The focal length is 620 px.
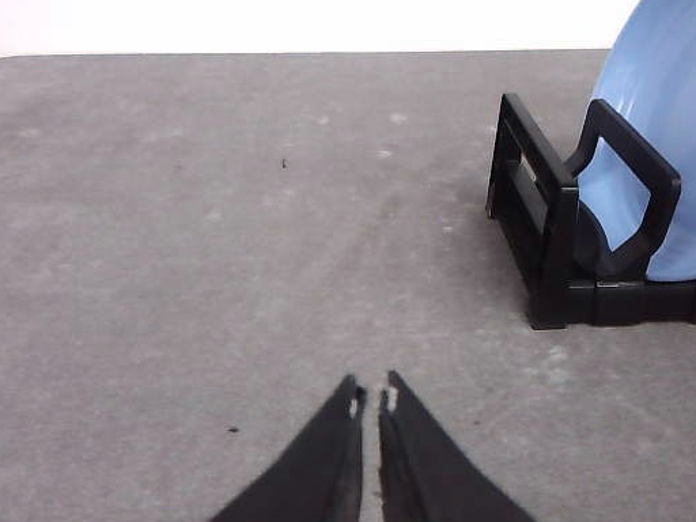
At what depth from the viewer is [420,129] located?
511mm

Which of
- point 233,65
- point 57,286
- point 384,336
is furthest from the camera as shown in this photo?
point 233,65

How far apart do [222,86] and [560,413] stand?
465mm

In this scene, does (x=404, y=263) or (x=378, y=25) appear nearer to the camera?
(x=404, y=263)

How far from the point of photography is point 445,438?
0.323ft

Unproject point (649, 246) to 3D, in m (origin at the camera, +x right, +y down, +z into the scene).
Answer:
(0.142, -0.007, 0.288)

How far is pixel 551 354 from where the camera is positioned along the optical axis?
0.955 feet

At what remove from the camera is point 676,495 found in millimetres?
228

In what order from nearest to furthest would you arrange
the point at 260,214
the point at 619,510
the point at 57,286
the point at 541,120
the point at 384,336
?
the point at 619,510 → the point at 384,336 → the point at 57,286 → the point at 260,214 → the point at 541,120

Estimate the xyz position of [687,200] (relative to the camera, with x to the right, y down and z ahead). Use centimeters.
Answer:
(17.9, -3.2, 32.0)

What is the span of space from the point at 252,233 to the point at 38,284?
0.119 m

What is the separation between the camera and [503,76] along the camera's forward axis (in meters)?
0.619

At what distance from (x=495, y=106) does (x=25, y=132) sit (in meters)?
0.400

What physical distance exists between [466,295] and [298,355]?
3.83 inches

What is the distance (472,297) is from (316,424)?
236mm

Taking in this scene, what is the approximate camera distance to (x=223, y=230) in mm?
386

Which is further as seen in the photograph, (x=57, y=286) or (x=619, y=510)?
(x=57, y=286)

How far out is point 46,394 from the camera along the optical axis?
277 millimetres

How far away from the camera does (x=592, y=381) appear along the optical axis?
0.276 m

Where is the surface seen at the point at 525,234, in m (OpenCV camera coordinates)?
(0.099, -0.015, 0.340)

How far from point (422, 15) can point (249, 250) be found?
1.401 feet

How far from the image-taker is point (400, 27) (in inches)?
26.75

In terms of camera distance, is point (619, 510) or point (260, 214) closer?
point (619, 510)
